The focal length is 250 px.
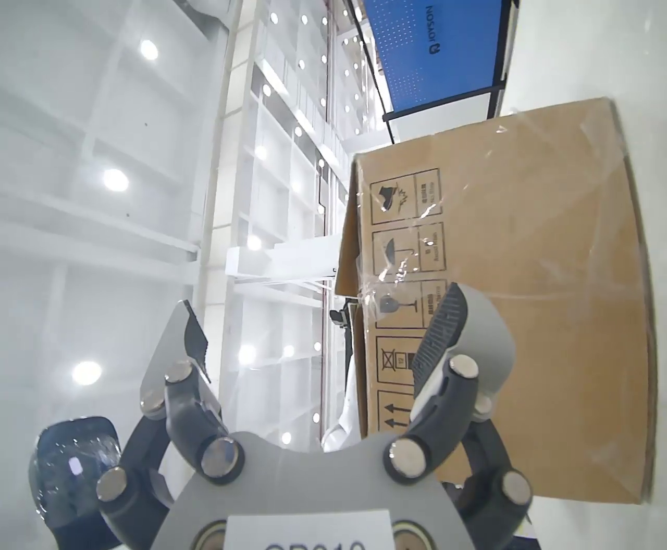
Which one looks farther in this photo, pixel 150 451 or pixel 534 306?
pixel 534 306

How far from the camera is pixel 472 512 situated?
2.44 inches

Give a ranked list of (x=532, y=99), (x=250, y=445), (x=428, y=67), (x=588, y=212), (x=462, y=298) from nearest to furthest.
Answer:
(x=250, y=445) < (x=462, y=298) < (x=588, y=212) < (x=532, y=99) < (x=428, y=67)

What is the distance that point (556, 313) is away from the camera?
0.135 meters

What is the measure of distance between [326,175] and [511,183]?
6.163 metres

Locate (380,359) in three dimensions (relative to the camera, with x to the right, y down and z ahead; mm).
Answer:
(36, 59, 175)

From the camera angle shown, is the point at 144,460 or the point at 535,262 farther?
the point at 535,262

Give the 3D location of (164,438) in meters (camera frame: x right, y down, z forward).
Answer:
(-0.049, 0.049, 0.075)

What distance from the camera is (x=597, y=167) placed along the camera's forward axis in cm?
13.0

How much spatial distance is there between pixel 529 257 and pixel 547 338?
46 millimetres

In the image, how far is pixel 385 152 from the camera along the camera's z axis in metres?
0.186

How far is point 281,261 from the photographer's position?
4.404 metres

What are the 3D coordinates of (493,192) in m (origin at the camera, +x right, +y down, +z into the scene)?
(0.104, -0.051, 0.153)

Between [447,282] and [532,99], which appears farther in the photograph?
[532,99]

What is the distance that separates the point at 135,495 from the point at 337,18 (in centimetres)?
819.8

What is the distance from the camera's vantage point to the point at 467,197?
0.159 meters

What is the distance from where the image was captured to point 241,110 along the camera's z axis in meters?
3.763

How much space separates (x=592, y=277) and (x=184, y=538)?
196mm

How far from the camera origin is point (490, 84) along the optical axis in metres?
2.184

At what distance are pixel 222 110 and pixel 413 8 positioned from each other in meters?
3.264

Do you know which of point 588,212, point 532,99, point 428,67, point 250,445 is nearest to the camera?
point 250,445

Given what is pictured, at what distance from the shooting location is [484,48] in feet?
6.191

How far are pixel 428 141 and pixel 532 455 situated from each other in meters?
0.202
